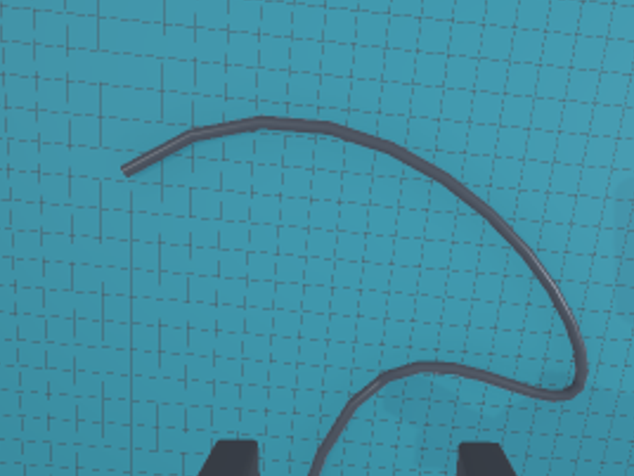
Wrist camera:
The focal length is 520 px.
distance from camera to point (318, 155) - 16.6 centimetres
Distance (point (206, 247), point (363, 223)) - 5.1 centimetres
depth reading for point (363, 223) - 16.9 centimetres
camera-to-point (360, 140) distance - 16.1 centimetres
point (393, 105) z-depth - 16.2 centimetres
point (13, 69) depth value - 16.8 centimetres
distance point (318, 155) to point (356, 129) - 1.4 centimetres
